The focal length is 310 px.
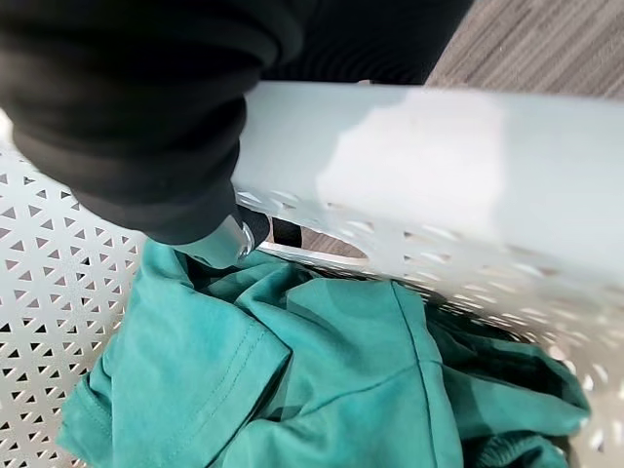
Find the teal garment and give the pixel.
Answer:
(293, 370)

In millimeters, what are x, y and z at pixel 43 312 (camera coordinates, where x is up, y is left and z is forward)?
(-35, 138, 168)

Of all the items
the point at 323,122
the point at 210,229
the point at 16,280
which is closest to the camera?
the point at 323,122

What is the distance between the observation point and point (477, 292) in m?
0.09

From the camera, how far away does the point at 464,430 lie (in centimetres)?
10.0

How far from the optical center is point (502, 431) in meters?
0.10

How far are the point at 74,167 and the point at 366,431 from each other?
0.10m

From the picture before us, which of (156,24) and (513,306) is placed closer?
(156,24)

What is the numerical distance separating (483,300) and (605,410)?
48mm

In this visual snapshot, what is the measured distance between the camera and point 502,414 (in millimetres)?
100

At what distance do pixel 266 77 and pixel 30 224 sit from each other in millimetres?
152

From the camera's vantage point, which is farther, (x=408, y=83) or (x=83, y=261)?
(x=83, y=261)

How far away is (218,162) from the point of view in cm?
6.5

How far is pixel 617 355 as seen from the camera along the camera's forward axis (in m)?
0.09

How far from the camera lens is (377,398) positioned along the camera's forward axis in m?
0.09

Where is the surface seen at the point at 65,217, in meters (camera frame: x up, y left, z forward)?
(0.016, 0.123, 0.164)

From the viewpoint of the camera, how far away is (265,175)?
0.07 metres

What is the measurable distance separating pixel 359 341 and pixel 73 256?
0.16m
